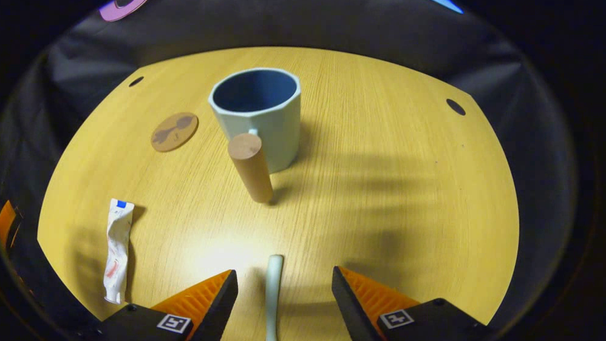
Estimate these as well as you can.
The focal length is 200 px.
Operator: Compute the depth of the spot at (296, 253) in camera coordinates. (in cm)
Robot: 16cm.
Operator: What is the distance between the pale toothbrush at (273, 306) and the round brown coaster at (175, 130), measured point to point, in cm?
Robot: 28cm.
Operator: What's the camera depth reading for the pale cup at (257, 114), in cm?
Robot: 13cm.
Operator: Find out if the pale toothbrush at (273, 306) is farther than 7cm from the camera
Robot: Yes.
